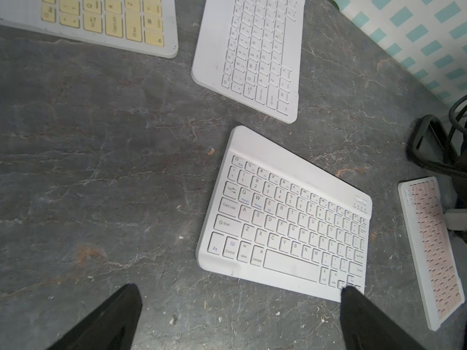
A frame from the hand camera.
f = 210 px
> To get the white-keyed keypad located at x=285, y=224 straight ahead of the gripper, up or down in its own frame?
Down.
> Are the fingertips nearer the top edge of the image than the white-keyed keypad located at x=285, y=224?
No.
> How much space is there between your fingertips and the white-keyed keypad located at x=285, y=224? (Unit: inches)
6.6 inches.
